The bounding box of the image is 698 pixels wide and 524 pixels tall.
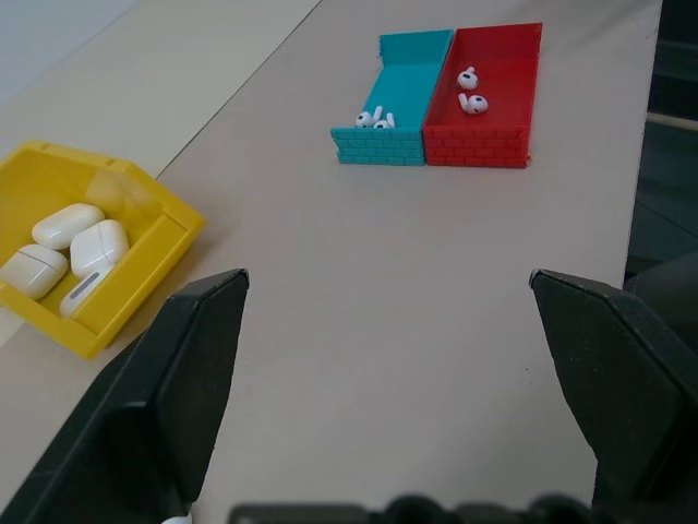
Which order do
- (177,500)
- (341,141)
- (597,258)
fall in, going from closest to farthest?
1. (177,500)
2. (597,258)
3. (341,141)

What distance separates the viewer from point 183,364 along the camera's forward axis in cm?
6.6

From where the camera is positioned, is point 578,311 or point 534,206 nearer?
point 578,311

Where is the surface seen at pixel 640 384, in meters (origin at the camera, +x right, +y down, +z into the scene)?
(0.046, 0.019, 0.067)

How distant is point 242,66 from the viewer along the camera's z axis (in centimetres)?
48.8

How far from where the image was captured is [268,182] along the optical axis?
0.350 metres

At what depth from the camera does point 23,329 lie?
1.017ft

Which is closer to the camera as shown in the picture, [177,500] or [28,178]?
[177,500]

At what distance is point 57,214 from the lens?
1.124ft

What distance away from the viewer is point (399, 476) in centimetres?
19.6

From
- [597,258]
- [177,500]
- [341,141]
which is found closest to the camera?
[177,500]

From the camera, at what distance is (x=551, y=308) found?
9.3 cm

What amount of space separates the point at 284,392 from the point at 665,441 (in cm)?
19.8

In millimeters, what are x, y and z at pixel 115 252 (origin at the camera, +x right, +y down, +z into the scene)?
(-171, -7, 314)

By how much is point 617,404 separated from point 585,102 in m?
0.311

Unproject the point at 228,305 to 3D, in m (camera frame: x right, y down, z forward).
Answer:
(-0.025, 0.009, 0.089)

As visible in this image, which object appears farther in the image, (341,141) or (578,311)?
(341,141)

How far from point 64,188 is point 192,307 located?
1.159 feet

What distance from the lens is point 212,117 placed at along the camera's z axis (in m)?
0.435

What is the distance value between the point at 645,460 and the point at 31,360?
350 millimetres

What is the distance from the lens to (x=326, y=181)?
0.334 m

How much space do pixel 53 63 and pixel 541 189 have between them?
69.9 centimetres

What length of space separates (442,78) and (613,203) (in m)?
0.157
